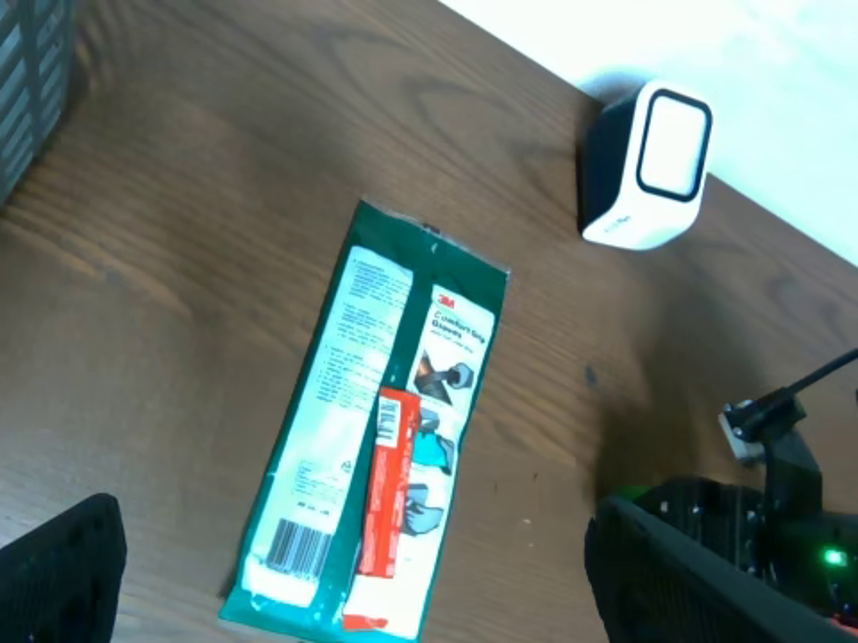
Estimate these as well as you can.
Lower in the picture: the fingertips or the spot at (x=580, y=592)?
the spot at (x=580, y=592)

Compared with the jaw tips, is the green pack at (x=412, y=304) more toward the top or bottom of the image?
top

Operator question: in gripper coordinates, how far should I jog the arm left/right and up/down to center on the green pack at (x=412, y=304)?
4.5 cm right; 10.7 cm down

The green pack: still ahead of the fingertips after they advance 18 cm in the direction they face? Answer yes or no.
yes

